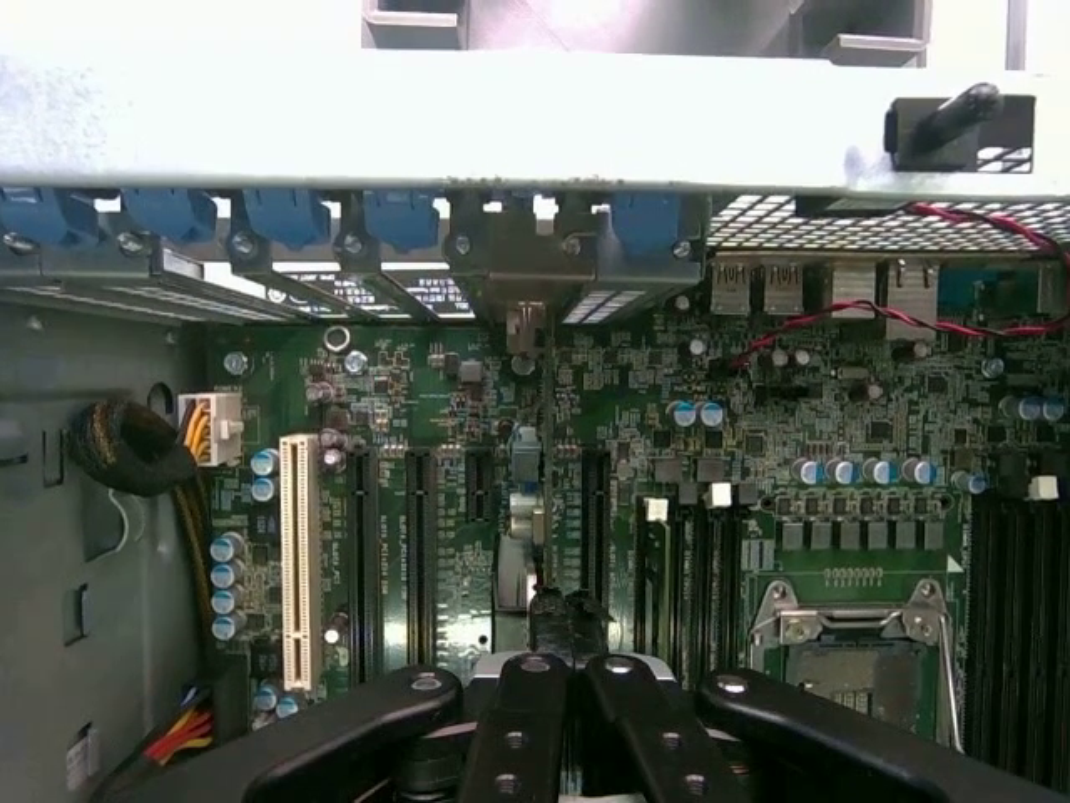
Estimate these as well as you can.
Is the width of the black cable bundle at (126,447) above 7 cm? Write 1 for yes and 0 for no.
0

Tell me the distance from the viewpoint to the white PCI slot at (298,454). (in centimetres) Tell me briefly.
The camera is 21.9 cm from the white PCI slot at (298,454).

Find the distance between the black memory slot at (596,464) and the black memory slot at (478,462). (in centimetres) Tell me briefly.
Estimated: 4.1 cm.

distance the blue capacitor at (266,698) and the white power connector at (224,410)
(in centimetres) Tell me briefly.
It's about 10.2 cm.

